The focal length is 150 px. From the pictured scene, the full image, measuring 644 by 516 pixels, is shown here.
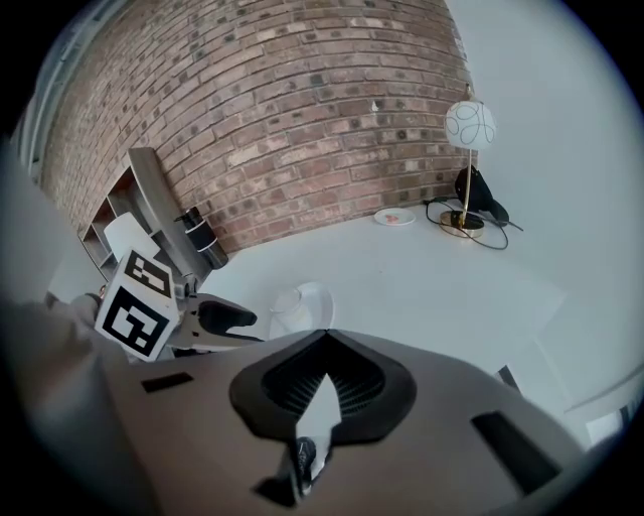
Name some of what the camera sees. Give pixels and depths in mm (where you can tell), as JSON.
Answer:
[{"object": "cup", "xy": [287, 303]}, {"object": "small pink plate", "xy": [394, 217], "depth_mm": 526}, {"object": "globe lamp", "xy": [470, 126]}]

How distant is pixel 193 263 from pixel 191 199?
26.4 centimetres

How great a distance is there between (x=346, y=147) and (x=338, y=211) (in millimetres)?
233

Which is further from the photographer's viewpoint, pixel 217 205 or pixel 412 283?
pixel 217 205

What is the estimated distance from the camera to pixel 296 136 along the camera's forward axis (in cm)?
41.7

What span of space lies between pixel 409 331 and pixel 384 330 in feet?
0.134

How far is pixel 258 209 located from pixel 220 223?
0.182m

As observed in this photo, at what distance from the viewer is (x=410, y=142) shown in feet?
1.464

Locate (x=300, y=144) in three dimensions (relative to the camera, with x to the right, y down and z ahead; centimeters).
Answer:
(-8.8, -37.2, 43.3)

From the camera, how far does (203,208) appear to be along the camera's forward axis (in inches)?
19.85

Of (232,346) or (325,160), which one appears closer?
(232,346)

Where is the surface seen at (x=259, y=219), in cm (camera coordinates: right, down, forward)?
(-26.9, -15.1, 56.5)

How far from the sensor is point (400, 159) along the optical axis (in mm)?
483

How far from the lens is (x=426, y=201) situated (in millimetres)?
580

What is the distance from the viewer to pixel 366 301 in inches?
11.49

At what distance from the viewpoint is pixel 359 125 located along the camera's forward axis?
1.349 ft

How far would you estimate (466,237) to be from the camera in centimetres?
35.6

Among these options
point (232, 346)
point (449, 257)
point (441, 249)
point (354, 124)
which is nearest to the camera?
point (232, 346)
